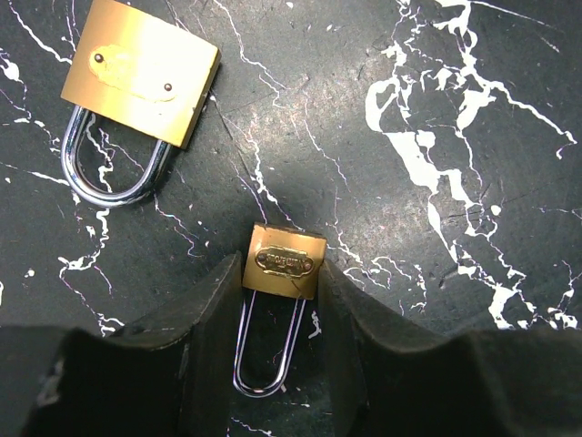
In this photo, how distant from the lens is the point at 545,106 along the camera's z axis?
5.77 inches

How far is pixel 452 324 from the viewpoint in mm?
156

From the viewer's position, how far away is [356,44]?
0.466 ft

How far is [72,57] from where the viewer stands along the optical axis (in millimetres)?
140

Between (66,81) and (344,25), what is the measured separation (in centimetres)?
10.7

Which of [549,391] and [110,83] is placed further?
[110,83]

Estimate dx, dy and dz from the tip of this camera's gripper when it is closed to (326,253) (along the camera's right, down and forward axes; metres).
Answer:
(0.020, -0.005, 0.002)

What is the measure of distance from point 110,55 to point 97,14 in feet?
0.051

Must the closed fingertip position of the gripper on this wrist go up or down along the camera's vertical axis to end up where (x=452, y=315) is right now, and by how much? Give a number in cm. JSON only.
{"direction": "down", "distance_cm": 2.3}

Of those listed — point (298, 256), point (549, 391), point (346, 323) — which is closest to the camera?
point (549, 391)

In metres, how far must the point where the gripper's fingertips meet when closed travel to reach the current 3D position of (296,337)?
0.033

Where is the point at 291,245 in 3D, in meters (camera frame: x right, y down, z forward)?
(0.003, 0.009, 0.136)

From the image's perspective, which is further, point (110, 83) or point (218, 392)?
point (110, 83)

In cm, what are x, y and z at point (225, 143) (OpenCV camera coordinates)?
(-2.4, -3.1, 14.5)

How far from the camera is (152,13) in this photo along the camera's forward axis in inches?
5.46

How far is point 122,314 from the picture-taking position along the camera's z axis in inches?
5.98

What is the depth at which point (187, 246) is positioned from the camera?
0.490 feet

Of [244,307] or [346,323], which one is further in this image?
[244,307]

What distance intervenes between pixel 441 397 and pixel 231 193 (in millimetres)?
118

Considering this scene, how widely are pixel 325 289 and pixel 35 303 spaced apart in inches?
4.89

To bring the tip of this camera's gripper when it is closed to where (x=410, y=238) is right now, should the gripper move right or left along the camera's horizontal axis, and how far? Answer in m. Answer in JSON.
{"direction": "right", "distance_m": 0.055}

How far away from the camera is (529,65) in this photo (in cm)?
14.5

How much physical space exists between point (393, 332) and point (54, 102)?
151mm

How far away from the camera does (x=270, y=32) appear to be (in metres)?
0.141

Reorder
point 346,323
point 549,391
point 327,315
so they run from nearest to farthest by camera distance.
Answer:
point 549,391, point 346,323, point 327,315

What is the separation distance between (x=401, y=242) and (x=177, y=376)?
11.5 cm

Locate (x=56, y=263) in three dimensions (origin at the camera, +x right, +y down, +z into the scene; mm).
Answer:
(-96, 18, 149)
